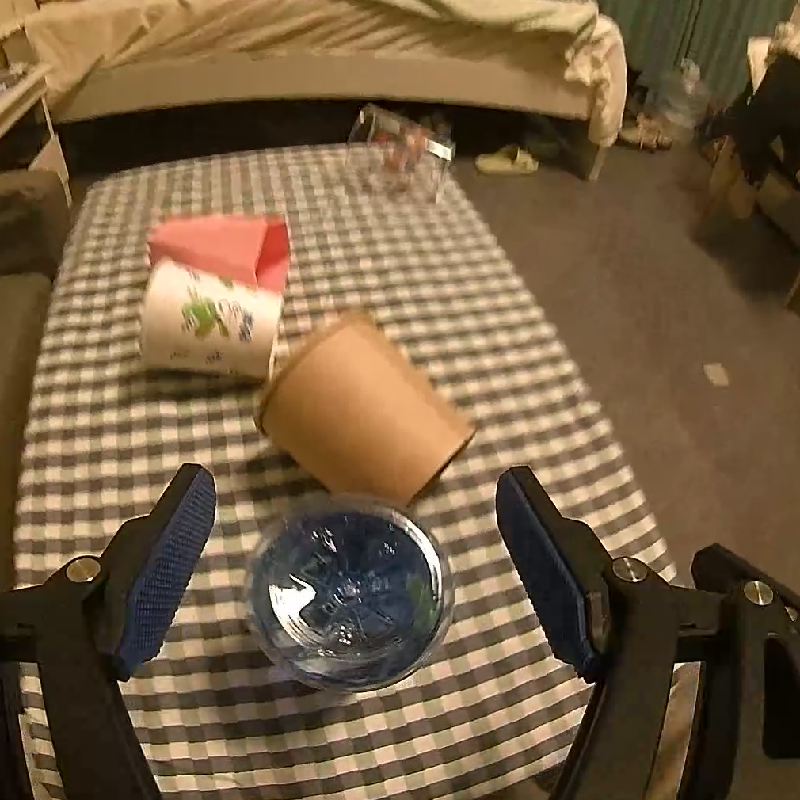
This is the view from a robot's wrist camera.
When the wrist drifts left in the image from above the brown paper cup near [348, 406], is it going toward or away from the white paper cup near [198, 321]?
toward
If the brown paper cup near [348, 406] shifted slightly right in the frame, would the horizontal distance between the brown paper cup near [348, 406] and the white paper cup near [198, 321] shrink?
no
